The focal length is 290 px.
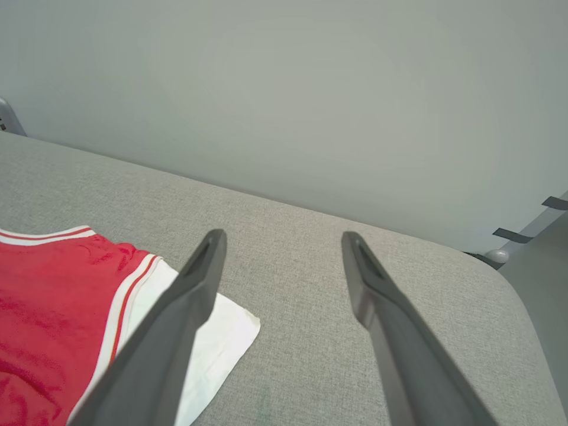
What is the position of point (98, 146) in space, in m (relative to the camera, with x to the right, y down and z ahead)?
(-0.445, -0.160, 0.673)

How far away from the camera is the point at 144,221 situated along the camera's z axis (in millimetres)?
331

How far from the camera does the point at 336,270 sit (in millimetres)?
336

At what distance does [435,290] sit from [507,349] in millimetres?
91

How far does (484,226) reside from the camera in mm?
554

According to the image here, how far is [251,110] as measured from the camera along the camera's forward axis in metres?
0.504

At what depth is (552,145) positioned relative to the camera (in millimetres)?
421

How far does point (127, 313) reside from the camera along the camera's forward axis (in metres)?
0.251

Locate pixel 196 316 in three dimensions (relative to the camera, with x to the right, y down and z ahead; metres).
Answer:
(-0.024, 0.029, 0.079)

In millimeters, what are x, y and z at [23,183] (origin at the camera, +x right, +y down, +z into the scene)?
(-320, -36, 337)

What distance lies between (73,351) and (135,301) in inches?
2.30

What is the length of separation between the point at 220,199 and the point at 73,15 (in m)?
0.425

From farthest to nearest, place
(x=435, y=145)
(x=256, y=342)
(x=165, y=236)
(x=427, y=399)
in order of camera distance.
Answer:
1. (x=435, y=145)
2. (x=165, y=236)
3. (x=256, y=342)
4. (x=427, y=399)

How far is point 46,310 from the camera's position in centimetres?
24.0

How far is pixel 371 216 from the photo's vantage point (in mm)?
600

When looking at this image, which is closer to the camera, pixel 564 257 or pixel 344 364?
pixel 344 364

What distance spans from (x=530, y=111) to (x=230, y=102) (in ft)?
1.467

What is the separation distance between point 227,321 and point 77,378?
0.122m

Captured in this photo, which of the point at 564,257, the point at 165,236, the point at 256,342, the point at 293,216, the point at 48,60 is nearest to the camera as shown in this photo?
the point at 256,342

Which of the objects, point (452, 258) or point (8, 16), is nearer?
point (452, 258)

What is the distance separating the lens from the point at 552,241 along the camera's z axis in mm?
1134

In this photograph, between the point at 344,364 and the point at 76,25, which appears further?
the point at 76,25

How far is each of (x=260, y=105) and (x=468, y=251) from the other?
19.92 inches
